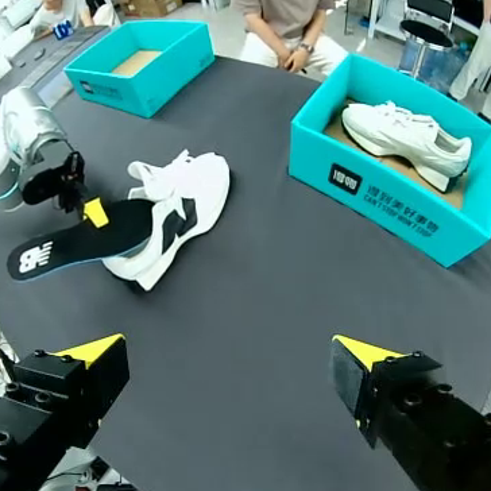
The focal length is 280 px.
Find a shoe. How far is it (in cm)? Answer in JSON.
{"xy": [189, 189], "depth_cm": 47.4}
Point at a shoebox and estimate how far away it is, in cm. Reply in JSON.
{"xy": [449, 223], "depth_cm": 34.0}
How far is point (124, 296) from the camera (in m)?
0.49
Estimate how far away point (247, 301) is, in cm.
45.5
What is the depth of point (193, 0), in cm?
279.2
